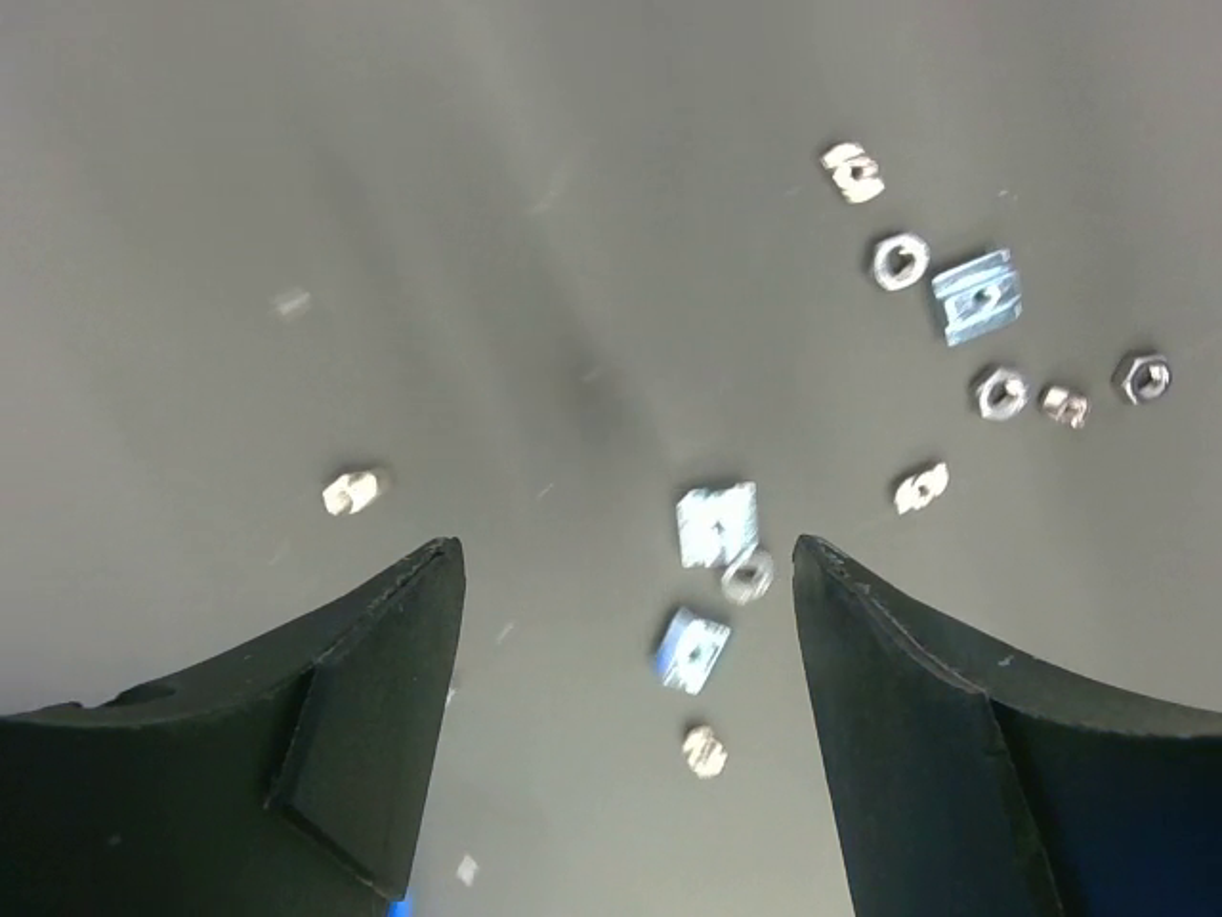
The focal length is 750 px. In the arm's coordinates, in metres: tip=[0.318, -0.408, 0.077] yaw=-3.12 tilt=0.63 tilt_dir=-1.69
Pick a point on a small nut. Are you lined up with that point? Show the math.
Small nut: at (1142, 373)
Where the gripper would land if lowered vertically: (607, 477)
Gap right in the image ~ 0.151 m
Gap up in the image ~ 0.026 m
Image right, in the arm's axes = (cos(yaw), sin(yaw)) = (cos(-3.12), sin(-3.12)) = (-1.000, -0.022)
Image up, in the arm's axes = (-sin(yaw), cos(yaw)) = (0.022, -1.000)
Move = gap right * image right + gap up * image up = 0.151 * (-1.000, -0.022) + 0.026 * (0.022, -1.000) = (-0.150, -0.029) m
Target = tip + move = (0.318, -0.408) + (-0.150, -0.029) = (0.168, -0.437) m
Distance to move = sqrt((-0.150)**2 + (-0.029)**2) = 0.153 m
Lined up (within 0.02 m)? 0.153 >= 0.02, so no
